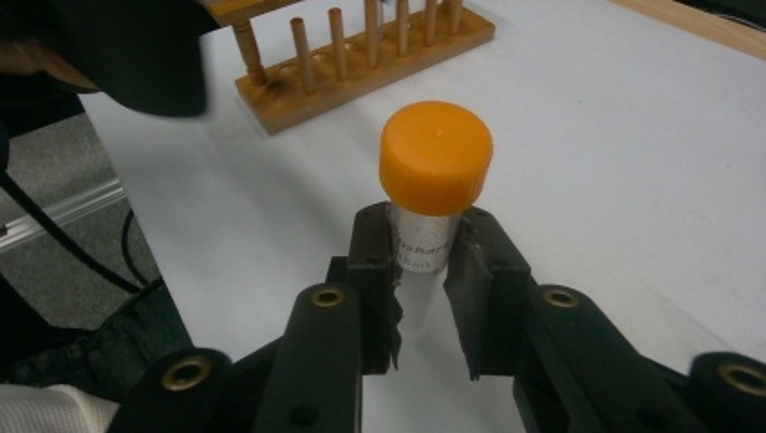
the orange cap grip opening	1.6 cm
